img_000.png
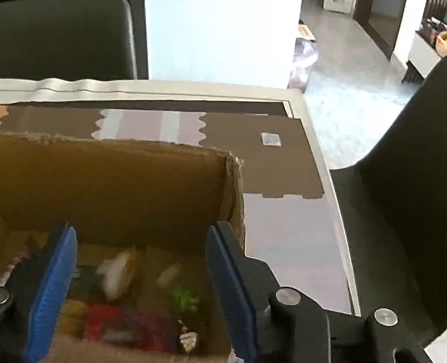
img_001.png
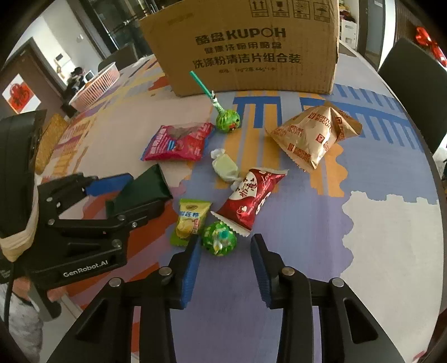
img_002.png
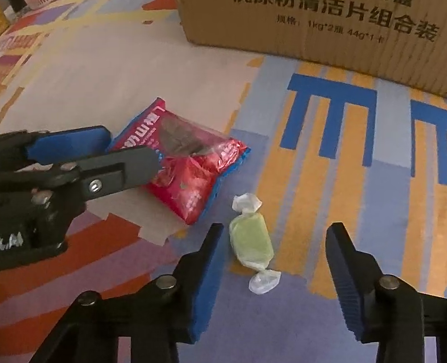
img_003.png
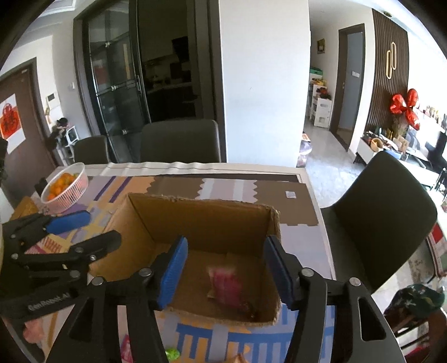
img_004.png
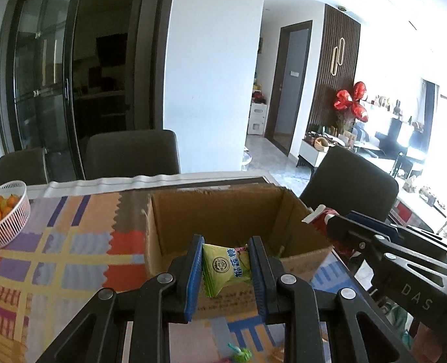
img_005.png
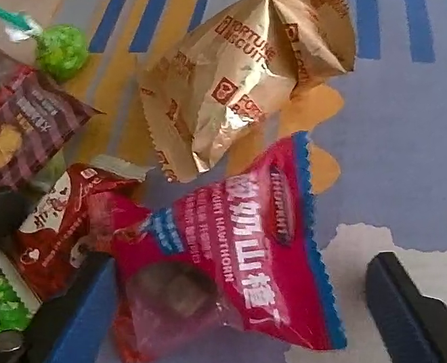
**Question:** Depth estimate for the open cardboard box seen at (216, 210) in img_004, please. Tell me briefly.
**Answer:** About 0.327 m.

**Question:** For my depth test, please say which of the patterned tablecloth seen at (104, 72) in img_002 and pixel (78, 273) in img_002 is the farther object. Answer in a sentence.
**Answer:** It would be the patterned tablecloth seen at (104, 72) in img_002.

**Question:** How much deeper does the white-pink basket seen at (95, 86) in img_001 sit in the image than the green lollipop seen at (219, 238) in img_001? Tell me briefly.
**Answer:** Roughly 0.277 m farther from the camera.

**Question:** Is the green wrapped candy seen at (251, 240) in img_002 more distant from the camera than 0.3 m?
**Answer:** No.

